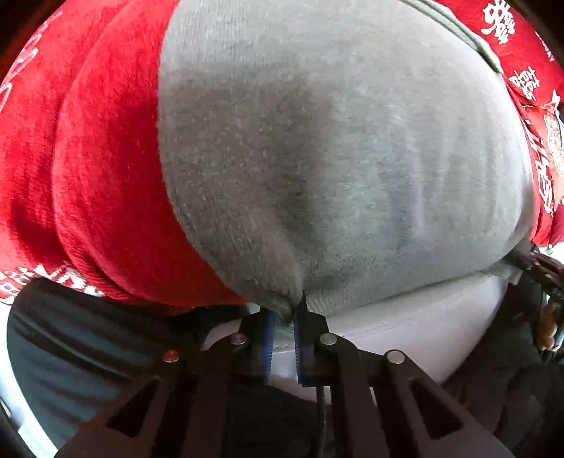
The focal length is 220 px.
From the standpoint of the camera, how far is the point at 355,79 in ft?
0.252

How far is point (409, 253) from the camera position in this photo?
0.118 m

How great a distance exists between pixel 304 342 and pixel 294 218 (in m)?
0.055

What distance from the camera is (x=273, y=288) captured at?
100 mm

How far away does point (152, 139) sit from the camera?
75mm

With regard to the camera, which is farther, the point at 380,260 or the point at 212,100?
the point at 380,260

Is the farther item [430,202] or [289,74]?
[430,202]

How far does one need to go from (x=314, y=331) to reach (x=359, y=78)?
0.119 meters

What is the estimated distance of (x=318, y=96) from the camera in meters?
0.078

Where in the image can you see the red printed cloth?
(99, 169)

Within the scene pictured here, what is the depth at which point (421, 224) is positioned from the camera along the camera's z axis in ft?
0.360

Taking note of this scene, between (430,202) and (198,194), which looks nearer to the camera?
(198,194)

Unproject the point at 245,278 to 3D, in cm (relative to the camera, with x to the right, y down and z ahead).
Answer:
(-1.7, 1.7, 9.7)

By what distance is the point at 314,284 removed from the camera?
11.5cm

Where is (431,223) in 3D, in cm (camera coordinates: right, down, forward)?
(9.0, -1.0, 11.1)

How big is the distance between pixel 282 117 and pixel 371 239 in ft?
0.246

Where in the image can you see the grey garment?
(335, 159)

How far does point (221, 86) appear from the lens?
71 millimetres

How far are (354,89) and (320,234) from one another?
7.3 cm
